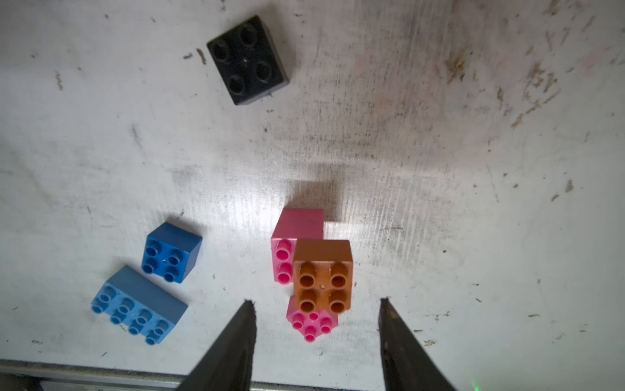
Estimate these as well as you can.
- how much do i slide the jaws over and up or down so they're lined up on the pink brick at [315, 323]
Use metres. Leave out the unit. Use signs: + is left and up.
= (0.003, -0.082)
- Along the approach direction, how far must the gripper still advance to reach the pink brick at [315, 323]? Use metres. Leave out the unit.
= 0.052
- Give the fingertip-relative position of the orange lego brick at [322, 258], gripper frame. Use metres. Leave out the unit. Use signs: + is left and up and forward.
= (-0.002, 0.007, 0.025)
